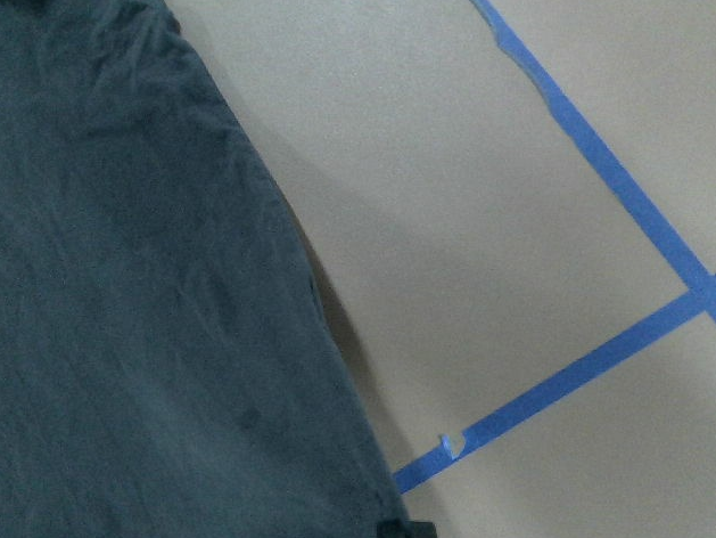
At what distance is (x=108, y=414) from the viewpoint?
0.281 meters

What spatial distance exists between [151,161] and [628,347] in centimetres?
24.9

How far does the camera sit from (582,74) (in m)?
0.234

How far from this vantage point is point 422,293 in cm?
24.6

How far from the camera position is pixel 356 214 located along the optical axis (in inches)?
10.12

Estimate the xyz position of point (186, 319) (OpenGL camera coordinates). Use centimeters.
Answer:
(-8.9, -2.6, -27.4)

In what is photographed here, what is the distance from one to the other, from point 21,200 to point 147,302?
0.107 meters

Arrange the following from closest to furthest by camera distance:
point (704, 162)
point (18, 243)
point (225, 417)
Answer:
point (704, 162) < point (225, 417) < point (18, 243)

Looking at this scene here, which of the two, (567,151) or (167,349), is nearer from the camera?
(567,151)

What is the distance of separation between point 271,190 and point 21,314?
0.167 meters

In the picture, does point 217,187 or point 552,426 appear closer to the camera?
point 552,426

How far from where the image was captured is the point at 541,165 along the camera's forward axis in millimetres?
236

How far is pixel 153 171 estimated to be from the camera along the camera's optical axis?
28.0 centimetres

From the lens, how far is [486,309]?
238 mm

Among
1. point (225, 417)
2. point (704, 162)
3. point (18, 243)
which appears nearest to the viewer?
point (704, 162)

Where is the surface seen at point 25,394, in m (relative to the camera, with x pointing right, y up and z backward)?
(-0.186, -0.071, -0.296)

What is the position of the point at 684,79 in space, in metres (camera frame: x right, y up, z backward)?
(0.140, 0.081, -0.223)

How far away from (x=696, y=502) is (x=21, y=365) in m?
0.340

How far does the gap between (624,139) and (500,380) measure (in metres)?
0.118

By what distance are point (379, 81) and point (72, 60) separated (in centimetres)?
18.6

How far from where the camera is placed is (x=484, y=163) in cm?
24.3

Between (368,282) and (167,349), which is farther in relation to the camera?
(167,349)

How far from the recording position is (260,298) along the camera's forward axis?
264 mm
